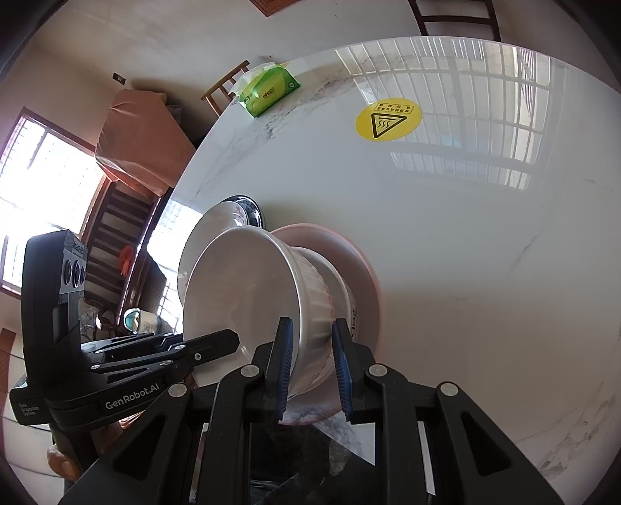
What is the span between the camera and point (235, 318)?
0.173 m

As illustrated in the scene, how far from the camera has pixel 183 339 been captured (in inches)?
6.15

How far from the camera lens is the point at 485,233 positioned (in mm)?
170

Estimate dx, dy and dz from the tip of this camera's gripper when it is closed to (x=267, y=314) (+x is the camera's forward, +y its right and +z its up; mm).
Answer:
(39, -31, 0)

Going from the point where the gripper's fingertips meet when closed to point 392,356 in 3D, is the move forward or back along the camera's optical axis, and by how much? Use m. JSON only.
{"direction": "forward", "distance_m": 0.057}

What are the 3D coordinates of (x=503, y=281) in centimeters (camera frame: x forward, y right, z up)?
(15.1, 16.2, -1.5)

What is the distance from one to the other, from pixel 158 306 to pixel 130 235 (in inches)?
40.58

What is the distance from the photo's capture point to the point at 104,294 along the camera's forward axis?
2.014 m

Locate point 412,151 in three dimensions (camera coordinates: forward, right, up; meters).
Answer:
(0.233, 0.117, 0.129)

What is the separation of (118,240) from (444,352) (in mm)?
3009

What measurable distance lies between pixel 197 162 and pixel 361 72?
1.565 ft

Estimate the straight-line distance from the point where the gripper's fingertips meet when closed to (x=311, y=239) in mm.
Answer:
67

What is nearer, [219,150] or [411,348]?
[411,348]

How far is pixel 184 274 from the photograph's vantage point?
13.61 inches

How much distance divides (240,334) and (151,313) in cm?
213.4

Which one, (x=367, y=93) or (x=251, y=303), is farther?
(x=367, y=93)

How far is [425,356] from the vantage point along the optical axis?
17.1cm

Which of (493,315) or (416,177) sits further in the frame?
(416,177)

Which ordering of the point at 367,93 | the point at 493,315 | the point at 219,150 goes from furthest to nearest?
1. the point at 219,150
2. the point at 367,93
3. the point at 493,315

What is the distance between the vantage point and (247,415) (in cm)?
6.1

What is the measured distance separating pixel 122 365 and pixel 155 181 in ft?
7.526

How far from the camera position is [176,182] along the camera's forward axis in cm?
187.8

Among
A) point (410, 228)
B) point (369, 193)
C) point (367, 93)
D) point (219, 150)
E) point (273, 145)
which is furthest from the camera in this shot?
point (219, 150)

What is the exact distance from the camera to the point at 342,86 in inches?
13.49

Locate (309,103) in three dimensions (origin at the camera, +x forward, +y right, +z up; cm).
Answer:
(37.2, 0.1, 29.9)

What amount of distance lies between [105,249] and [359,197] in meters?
2.939

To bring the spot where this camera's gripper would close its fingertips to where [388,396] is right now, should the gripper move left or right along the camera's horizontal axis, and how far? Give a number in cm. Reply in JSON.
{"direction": "right", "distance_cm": 2.3}
